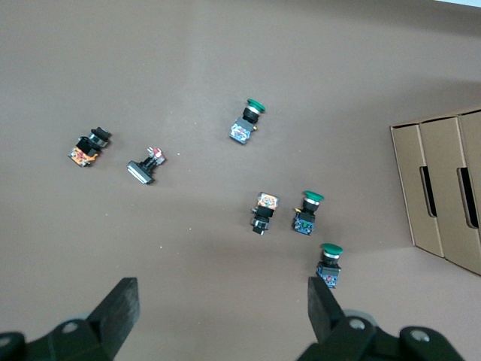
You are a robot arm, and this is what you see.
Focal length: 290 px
<question>Along the approach direction, how far must the gripper still advance to reach the cardboard box at 438,150? Use inches. Leave out the unit.</question>
<answer>11.2</answer>
<question>Tell me if the cardboard box at 438,150 is further right than the fingers. Return a boolean.</question>
<answer>True</answer>
<question>State the up/down offset of the cardboard box at 438,150 from the gripper's pointing line in the gripper's frame. Use inches.</question>
<answer>2.9 up</answer>
